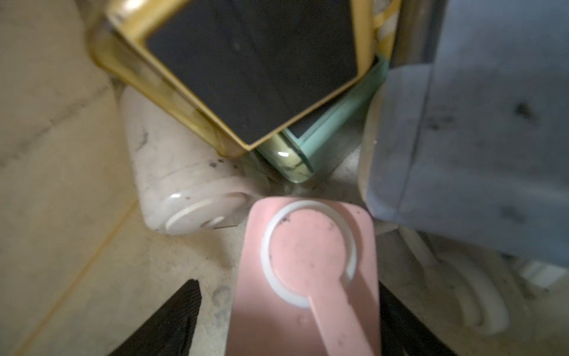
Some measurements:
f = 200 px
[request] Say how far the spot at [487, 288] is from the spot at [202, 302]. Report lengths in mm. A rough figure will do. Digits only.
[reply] 145
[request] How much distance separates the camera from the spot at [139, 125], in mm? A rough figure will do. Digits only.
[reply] 77
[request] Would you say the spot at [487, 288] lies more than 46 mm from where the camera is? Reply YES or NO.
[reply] YES.
